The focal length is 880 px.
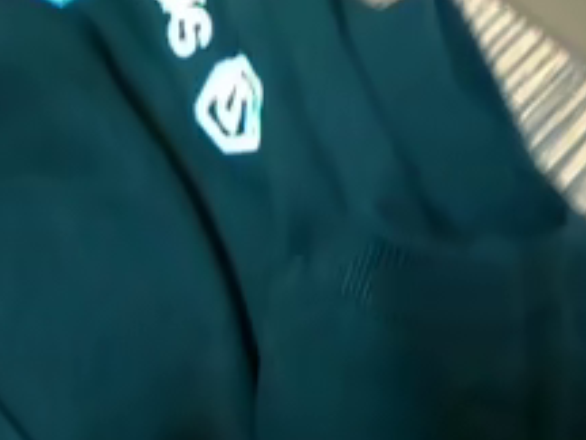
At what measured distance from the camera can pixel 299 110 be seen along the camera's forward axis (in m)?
0.173

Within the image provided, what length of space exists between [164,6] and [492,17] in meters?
0.087

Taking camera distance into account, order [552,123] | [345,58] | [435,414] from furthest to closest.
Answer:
[552,123] → [345,58] → [435,414]

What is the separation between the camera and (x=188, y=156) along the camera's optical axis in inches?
6.90

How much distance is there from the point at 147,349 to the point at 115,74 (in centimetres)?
5.7

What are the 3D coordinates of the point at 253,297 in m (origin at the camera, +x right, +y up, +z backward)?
(-0.007, -0.014, -0.167)

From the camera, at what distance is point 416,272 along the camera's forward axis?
0.156 meters

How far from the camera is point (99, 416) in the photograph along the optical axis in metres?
0.161

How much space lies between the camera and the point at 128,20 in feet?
0.608

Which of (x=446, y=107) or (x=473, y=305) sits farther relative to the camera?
(x=446, y=107)

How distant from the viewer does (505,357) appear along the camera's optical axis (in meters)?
0.151

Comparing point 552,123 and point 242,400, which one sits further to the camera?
point 552,123

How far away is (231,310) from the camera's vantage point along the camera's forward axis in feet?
0.547

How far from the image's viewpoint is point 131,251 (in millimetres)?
166

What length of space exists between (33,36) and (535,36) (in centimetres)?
12.1

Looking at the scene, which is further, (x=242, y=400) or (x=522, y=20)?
(x=522, y=20)

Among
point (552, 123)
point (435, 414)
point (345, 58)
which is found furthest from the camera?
point (552, 123)

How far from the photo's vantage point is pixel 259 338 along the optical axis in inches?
6.46

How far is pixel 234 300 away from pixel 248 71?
0.045 m

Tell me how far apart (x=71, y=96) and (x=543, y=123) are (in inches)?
4.33

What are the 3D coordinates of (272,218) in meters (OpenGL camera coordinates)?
(-0.003, 0.001, -0.169)

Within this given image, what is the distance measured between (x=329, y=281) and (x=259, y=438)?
0.098 feet

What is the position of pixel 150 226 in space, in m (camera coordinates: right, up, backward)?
(-0.025, -0.001, -0.167)
